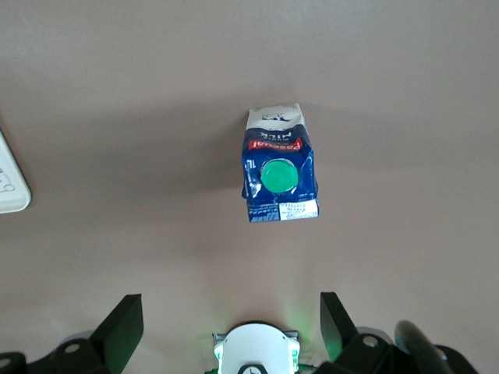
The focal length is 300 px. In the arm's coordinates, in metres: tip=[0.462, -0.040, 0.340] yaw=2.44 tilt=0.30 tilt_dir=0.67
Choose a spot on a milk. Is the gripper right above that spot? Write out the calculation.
Milk: at (280, 174)
Where the gripper would land: (247, 188)
Offset right in the picture ≈ 0.031 m
Offset up in the picture ≈ 0.017 m
Picture right, in the arm's axes = (cos(yaw), sin(yaw)) = (cos(2.44), sin(2.44)) = (-0.764, 0.645)
Picture up, in the arm's axes = (-sin(yaw), cos(yaw)) = (-0.645, -0.764)
Move = offset right * picture right + offset up * picture up = 0.031 * (-0.764, 0.645) + 0.017 * (-0.645, -0.764) = (-0.035, 0.007) m
Target = tip + move = (0.462, -0.040) + (-0.035, 0.007) = (0.427, -0.033) m
Length of the move = sqrt((-0.035)^2 + 0.007^2) = 0.036 m
Lined up (within 0.02 m)? 0.036 >= 0.02, so no
